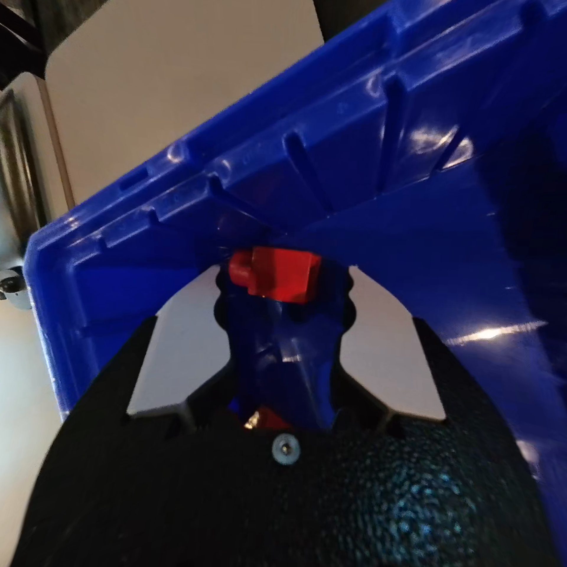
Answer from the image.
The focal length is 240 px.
[request] Which sits further from the lens, the point at 550,189 or the point at 227,356?
[reply] The point at 550,189.
[request] Who is nearer to the camera, the point at 470,473 or the point at 201,85?
[reply] The point at 470,473.
[request] depth from camera for the point at 108,141
In m, please.
[reply] 0.225 m.
[request] Check which of the point at 226,32 and the point at 127,178 is farther from the camera.
[reply] The point at 226,32.
[request] What's the distance between the point at 470,473 and the point at 550,189 in m?
[reply] 0.157 m.
